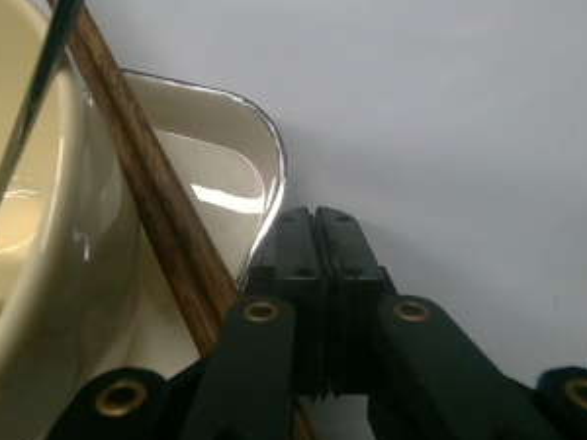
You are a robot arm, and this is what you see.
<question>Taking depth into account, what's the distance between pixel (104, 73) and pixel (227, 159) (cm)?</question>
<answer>Approximately 4.7 centimeters</answer>
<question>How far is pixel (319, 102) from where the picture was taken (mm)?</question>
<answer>Approximately 143 millimeters</answer>
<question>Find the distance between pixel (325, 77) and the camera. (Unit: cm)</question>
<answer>Approximately 14.8 centimeters</answer>
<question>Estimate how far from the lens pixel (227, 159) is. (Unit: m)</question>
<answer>Approximately 0.136 meters</answer>
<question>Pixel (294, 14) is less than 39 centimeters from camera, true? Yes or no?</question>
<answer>Yes</answer>
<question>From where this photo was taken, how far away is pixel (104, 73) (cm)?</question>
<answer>Approximately 12.9 centimeters</answer>
